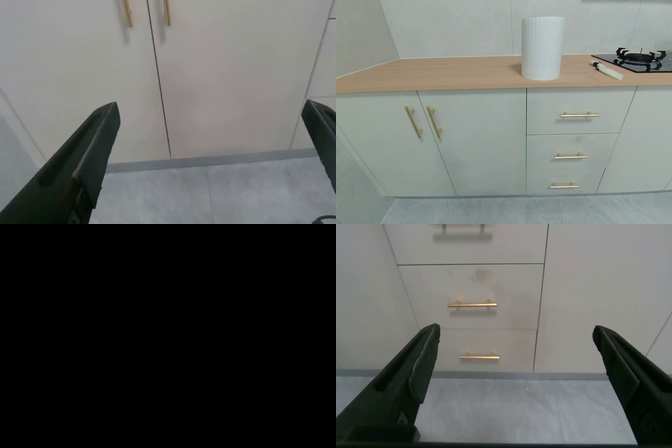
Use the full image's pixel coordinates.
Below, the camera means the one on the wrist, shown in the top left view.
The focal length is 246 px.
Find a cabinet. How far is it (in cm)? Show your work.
Location: (240, 57)
Opposite edges: (159, 69), (311, 69)
Size in the image = 311 − 159 = 152 px
Real size ≈ 40.4 cm
Depth = focal length × real size ÷ size in the image = 246 × 40.4 ÷ 152 = 65.4 cm
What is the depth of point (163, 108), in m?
0.697
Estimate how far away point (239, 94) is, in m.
0.688
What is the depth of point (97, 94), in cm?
64.6
